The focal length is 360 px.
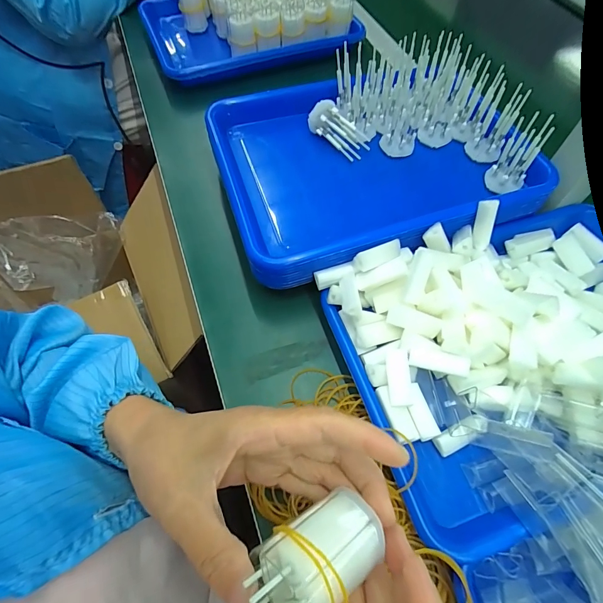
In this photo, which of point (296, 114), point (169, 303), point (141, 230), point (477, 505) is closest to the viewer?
point (477, 505)

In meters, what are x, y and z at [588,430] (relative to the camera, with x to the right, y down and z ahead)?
(0.218, 0.098, 0.273)

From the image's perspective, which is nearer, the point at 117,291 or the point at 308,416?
the point at 308,416

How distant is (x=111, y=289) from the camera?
557mm

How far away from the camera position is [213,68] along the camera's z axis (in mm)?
535

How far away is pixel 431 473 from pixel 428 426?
0.037 metres

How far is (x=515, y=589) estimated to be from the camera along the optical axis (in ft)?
0.816

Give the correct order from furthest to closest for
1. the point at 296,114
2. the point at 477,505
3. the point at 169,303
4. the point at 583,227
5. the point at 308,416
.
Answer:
the point at 169,303 > the point at 296,114 > the point at 583,227 > the point at 477,505 > the point at 308,416

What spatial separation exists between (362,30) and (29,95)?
74.3 cm

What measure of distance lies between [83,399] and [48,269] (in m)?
0.524

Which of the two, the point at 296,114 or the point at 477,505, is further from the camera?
the point at 296,114

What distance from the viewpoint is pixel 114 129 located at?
2.941ft

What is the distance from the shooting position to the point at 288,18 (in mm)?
540

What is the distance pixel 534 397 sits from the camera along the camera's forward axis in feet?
0.974

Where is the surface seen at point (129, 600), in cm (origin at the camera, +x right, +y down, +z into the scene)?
(-10.2, 17.6, 21.2)

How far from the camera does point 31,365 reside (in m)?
0.278

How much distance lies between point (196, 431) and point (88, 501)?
7.4cm

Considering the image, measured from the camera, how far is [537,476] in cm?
27.4

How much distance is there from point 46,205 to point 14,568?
1.866 ft

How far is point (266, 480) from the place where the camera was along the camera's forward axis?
0.714ft

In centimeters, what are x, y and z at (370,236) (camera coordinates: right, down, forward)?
(6.4, -6.0, 33.2)

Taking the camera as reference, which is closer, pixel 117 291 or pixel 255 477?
pixel 255 477

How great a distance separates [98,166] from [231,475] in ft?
3.226
